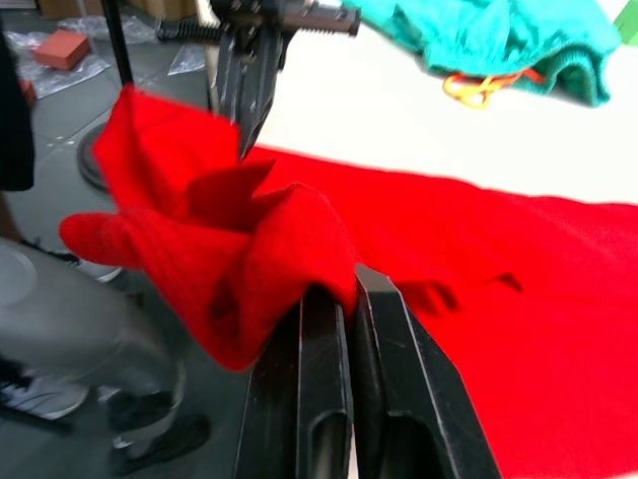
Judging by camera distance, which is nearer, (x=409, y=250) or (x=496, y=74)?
(x=409, y=250)

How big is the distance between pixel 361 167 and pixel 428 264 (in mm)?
87

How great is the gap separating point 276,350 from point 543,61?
0.475 m

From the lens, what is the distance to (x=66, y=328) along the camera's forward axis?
0.346 meters

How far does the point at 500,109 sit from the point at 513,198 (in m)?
0.135

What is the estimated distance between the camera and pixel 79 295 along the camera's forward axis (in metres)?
0.358

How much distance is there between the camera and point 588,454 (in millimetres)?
189

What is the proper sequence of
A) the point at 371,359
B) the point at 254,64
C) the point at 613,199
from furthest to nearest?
the point at 613,199 → the point at 254,64 → the point at 371,359

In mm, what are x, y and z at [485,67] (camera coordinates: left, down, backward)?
(-169, -174, -401)

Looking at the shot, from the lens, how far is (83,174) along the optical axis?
1094 millimetres

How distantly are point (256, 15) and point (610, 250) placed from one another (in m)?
0.279

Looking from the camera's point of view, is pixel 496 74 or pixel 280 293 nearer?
pixel 280 293

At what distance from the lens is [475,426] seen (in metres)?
0.057

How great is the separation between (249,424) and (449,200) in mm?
244

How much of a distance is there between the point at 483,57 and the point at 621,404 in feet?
1.116

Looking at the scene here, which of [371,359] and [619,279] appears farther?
[619,279]

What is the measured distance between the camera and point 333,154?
28.0 cm

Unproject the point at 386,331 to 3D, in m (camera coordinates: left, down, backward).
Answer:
(-0.011, 0.015, -0.066)

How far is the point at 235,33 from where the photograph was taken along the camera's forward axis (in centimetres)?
22.7

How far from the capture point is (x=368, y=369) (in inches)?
2.49

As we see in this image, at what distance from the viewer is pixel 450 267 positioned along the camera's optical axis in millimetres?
234

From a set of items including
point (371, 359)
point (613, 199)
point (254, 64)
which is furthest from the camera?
point (613, 199)

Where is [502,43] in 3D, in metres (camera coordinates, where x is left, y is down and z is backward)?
(-0.196, -0.209, -0.421)
